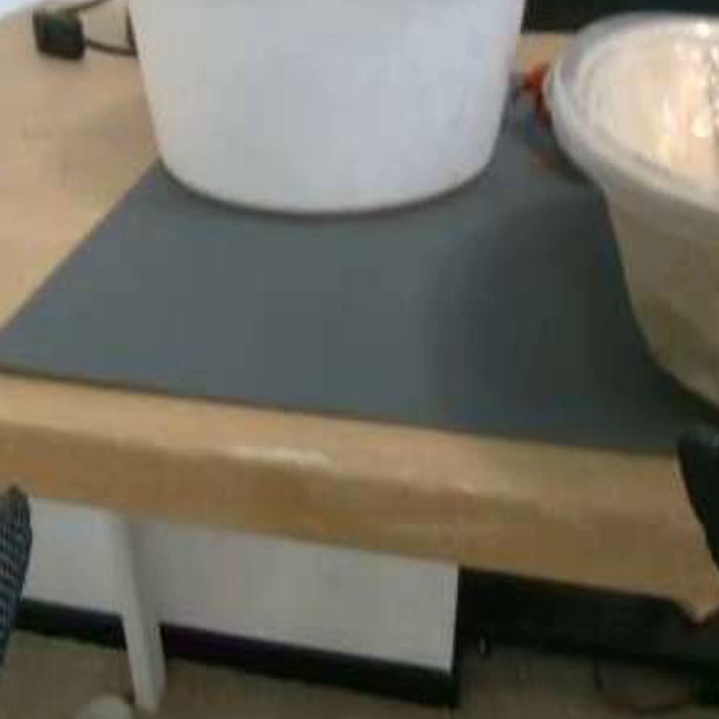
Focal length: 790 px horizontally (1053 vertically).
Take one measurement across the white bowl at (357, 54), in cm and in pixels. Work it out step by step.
Real span ≈ 17.8 cm
Edges: (139, 54), (513, 54)
Apparent span = 513 − 139 = 374 px
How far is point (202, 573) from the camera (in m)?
1.16
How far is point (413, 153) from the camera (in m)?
0.36
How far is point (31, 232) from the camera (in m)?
0.37
